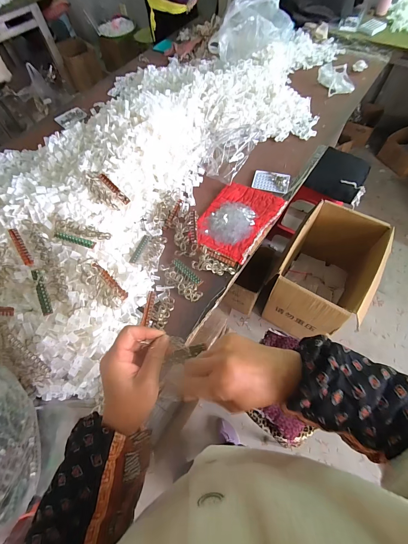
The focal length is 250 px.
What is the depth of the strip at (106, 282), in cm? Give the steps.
Endpoints: (82, 264), (120, 304)
True size ≈ 14.5 cm
Size in the image = √((120 - 82)² + (304 - 264)²) = 55 px
Distance from the camera = focal length × true size / size in the image = 250 × 14.5 / 55 = 65.9 cm
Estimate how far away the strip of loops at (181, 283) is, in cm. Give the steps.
Endpoints: (161, 265), (201, 297)
True size ≈ 15.5 cm
Size in the image = √((201 - 161)² + (297 - 265)²) = 51 px
Distance from the camera = focal length × true size / size in the image = 250 × 15.5 / 51 = 76.0 cm
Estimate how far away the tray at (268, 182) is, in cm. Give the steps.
Endpoints: (252, 178), (289, 185)
True size ≈ 13.9 cm
Size in the image = √((289 - 252)² + (185 - 178)²) = 38 px
Distance from the camera = focal length × true size / size in the image = 250 × 13.9 / 38 = 91.4 cm
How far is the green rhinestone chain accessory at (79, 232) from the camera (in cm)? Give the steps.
Endpoints: (55, 221), (110, 238)
True size ≈ 15.8 cm
Size in the image = √((110 - 55)² + (238 - 221)²) = 58 px
Distance from the camera = focal length × true size / size in the image = 250 × 15.8 / 58 = 68.1 cm
